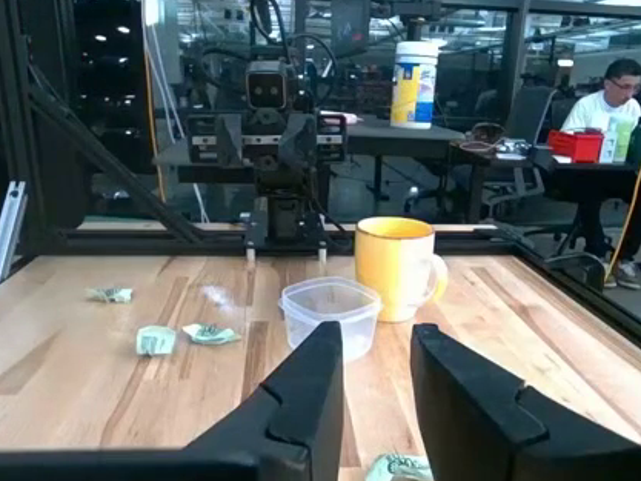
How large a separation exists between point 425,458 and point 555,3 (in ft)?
13.41

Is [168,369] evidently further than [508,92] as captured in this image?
No

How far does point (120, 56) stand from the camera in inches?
131.79

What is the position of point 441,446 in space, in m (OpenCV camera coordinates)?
(0.021, 0.035, 0.083)

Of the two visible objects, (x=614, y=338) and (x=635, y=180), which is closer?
(x=614, y=338)

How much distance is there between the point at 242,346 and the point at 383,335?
14.6 centimetres

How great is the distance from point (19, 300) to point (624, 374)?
25.67 inches

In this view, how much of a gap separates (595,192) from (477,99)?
4.553 feet

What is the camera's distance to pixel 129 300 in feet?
1.95

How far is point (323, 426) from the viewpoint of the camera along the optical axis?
0.07 m

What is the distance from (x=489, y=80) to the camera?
12.118ft

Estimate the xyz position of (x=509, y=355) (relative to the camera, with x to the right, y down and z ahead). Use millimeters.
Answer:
(187, 114, 485)

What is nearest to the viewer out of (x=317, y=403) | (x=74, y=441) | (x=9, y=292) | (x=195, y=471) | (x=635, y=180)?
(x=195, y=471)

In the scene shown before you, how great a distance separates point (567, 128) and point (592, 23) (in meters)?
1.47

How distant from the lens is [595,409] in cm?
40.0

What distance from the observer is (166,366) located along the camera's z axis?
0.46 metres

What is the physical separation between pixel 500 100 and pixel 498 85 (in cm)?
11.2

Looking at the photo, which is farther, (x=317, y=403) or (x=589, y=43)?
(x=589, y=43)

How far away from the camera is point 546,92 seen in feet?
10.52

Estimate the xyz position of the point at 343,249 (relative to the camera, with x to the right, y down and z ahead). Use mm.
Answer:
(36, 15, 781)

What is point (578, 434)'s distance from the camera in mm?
59

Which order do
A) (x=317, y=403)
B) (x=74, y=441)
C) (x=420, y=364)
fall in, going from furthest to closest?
1. (x=74, y=441)
2. (x=420, y=364)
3. (x=317, y=403)

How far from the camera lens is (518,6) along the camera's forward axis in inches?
141.39
